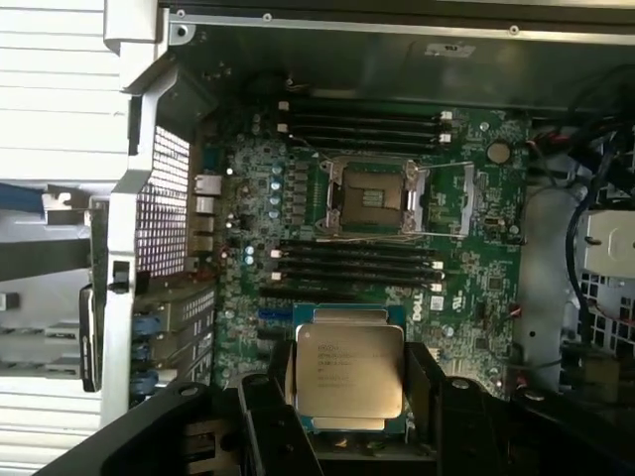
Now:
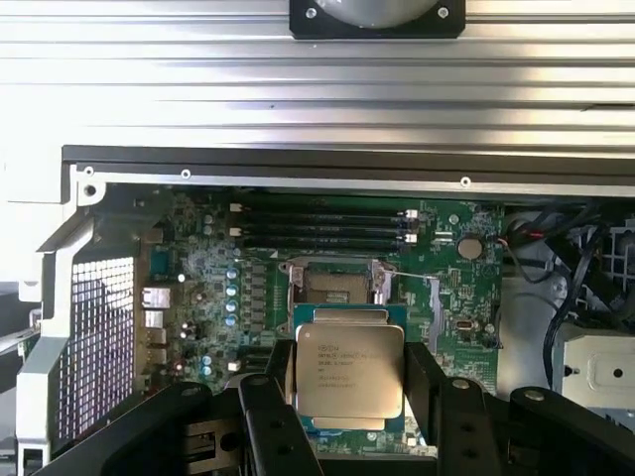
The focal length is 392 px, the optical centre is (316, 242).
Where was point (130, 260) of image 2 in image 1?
[187, 145]
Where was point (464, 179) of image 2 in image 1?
[513, 28]
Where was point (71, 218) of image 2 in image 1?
[162, 58]
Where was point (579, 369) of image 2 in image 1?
[602, 241]
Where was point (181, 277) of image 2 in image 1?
[229, 171]
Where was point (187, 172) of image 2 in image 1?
[268, 15]
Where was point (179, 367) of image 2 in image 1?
[223, 255]
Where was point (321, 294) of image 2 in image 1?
[359, 191]
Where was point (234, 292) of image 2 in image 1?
[278, 186]
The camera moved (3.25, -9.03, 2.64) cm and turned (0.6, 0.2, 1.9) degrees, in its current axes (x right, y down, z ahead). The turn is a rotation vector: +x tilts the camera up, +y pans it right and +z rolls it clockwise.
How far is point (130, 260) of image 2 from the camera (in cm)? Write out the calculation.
Same point in image 1: (187, 145)
Lens distortion: small
Corrected for the turn = (187, 145) rotated by (-0.6, -0.2, -1.9) degrees = (183, 154)
Shift in y = 154 - 260 = -106 px
Pixels from centre = 154 - 242 = -88 px
Depth = (focal length · move down - pixels from centre · move ahead) / shift = (392 · (-9.03) - (-88) · 2.64) / (-106) = (-3539.76 - (-232.32)) / (-106) = -3307.44 / (-106) = 31.2 cm
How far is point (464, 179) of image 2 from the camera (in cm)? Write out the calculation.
Same point in image 1: (513, 28)
Lens distortion: small
Corrected for the turn = (513, 28) rotated by (-0.6, -0.2, -1.9) degrees = (503, 27)
Shift in y = 27 - 179 = -152 px
Pixels from centre = 27 - 242 = -215 px
Depth = (focal length · move down - pixels from centre · move ahead) / shift = (392 · (-9.03) - (-215) · 2.64) / (-152) = (-3539.76 - (-567.6)) / (-152) = -2972.16 / (-152) = 19.6 cm
